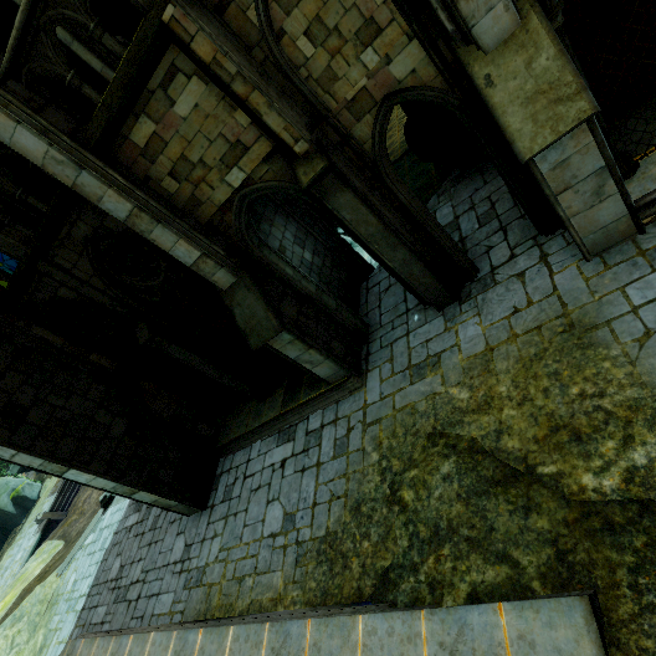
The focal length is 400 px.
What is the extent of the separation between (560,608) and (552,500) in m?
1.20

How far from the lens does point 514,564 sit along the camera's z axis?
4.71 meters

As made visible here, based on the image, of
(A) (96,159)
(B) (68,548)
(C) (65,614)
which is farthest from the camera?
(B) (68,548)

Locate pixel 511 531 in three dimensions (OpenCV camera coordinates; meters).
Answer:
(2.41, 2.67, 4.97)

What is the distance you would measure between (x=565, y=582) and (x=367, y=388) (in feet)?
17.2

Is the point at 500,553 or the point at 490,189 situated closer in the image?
the point at 500,553

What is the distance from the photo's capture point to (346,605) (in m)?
6.29

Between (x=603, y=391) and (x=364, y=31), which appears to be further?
(x=364, y=31)

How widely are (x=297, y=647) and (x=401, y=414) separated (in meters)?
4.22

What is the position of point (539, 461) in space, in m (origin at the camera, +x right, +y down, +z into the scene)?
(2.95, 1.86, 5.28)

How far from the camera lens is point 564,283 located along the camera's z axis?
6.54 metres

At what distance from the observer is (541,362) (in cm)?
608

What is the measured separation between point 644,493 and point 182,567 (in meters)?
10.9

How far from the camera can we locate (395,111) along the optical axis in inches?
1118

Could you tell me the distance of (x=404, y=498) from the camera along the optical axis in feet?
21.5

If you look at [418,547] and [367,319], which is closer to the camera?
[418,547]

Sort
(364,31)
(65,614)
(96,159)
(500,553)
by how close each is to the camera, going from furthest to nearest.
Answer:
(65,614), (96,159), (364,31), (500,553)

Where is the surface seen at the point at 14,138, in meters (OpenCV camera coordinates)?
(-4.78, -2.88, 6.52)

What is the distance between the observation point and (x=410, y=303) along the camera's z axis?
9450 millimetres

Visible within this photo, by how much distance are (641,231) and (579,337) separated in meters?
1.92

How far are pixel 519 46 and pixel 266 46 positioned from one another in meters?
3.33

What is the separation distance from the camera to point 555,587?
4268mm

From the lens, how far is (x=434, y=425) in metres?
6.96
